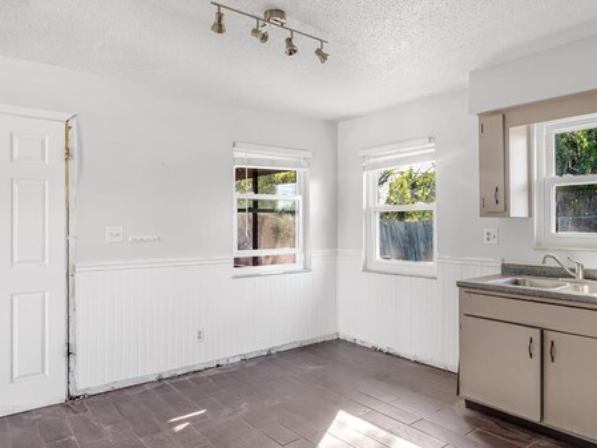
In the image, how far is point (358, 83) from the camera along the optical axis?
3.67 m

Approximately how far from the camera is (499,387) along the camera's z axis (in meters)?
2.89

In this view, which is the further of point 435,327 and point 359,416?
point 435,327

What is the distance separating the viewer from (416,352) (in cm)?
418

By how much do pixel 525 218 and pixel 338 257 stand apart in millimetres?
2213

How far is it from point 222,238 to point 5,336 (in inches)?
71.0

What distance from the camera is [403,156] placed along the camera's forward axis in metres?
4.42

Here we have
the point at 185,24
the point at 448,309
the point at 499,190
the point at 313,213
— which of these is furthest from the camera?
the point at 313,213

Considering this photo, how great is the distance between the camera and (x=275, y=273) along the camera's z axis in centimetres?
462

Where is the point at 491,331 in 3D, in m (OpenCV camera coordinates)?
(1.31, 0.73, 2.95)

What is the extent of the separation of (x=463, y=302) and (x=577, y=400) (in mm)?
906

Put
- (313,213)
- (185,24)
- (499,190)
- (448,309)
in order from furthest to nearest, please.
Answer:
1. (313,213)
2. (448,309)
3. (499,190)
4. (185,24)

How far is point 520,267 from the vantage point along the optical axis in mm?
3379

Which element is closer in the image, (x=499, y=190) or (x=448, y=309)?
(x=499, y=190)

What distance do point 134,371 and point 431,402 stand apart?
238 cm

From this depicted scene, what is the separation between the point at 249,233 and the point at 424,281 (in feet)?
5.87

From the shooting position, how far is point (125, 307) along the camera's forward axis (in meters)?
3.71

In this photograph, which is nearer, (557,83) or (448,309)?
(557,83)

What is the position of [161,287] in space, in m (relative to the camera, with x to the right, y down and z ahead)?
(-1.17, 0.55, 3.88)

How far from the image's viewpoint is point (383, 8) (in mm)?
2400

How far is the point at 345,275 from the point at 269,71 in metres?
2.49

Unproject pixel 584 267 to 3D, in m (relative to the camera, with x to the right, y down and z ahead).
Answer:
(2.00, 0.31, 3.00)

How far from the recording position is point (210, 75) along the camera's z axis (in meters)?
3.53
